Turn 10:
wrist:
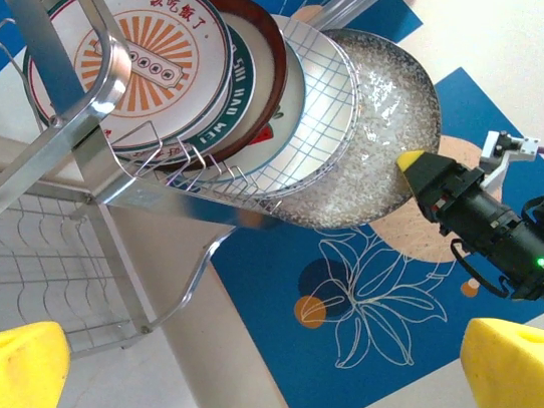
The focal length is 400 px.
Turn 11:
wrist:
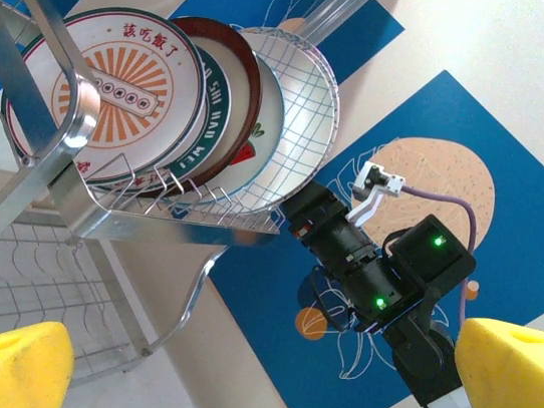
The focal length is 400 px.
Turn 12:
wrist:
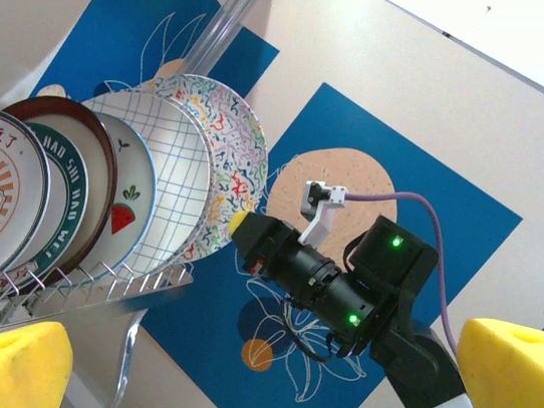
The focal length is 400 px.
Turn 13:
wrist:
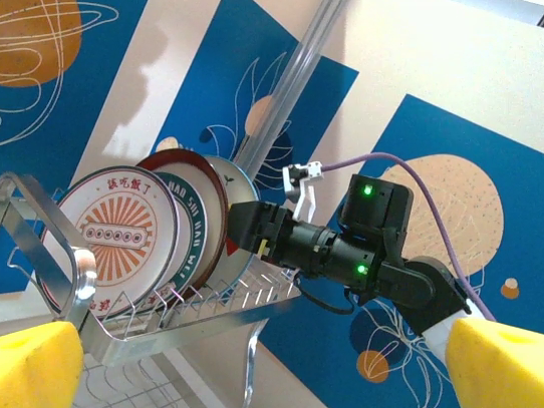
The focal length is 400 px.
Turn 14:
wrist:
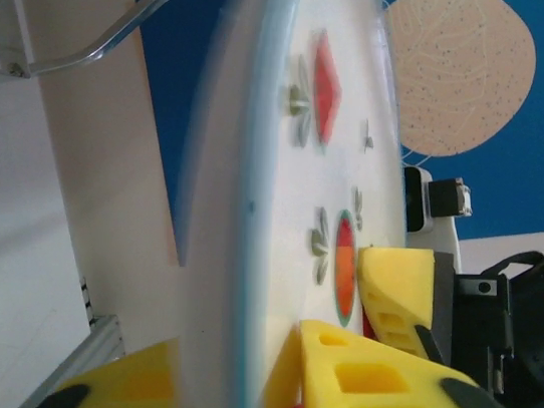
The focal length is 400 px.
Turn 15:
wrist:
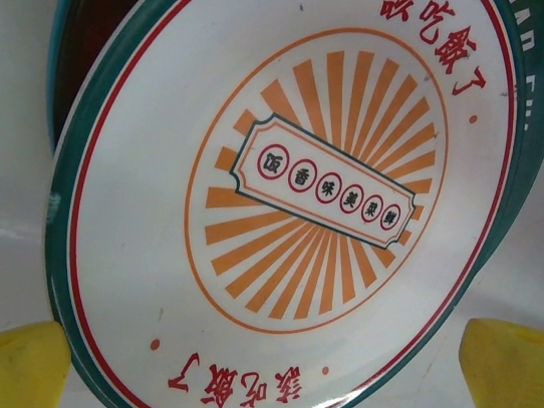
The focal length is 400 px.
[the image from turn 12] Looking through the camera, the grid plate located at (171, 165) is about nineteen inches away.
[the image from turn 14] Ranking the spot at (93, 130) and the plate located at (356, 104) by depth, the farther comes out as the spot at (93, 130).
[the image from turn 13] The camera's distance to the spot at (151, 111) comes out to twenty-six inches.
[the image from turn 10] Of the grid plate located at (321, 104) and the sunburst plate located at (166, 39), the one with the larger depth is the grid plate.
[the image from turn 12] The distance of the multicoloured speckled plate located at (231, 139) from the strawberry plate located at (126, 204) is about six inches.
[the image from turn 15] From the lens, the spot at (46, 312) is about six inches away.
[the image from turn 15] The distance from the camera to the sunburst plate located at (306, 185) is five inches.
